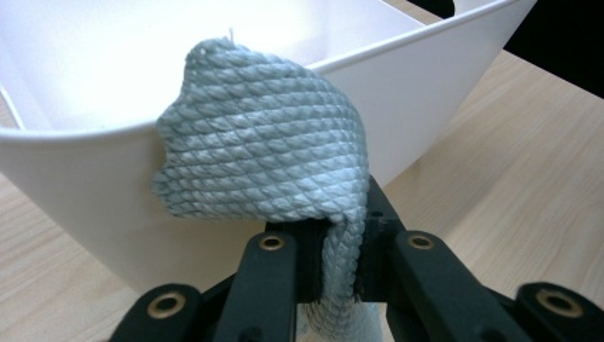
Query: What is the distance between the camera and pixel x=218, y=104? In m, please.
Result: 0.067
Query: Depth comparison between pixel x=520, y=264 and the grey cloth near x=262, y=150: which is farther?
Result: pixel x=520, y=264
Query: If I'm looking through this camera, how far away is pixel x=230, y=194? In m, please.
Result: 0.073
Query: How far does pixel x=553, y=201 lie from the point of view of this shot? In m, please.
Result: 0.256
Query: Is pixel x=553, y=113 at less than 0.8 m from the camera?
Result: yes
Query: What's the as-the-crow-flies distance from the grey cloth near x=262, y=150 to pixel x=218, y=104? In m, please.
Result: 0.014
Query: Say which is nearer to the lens: pixel x=532, y=93 or pixel x=91, y=180.
Result: pixel x=91, y=180
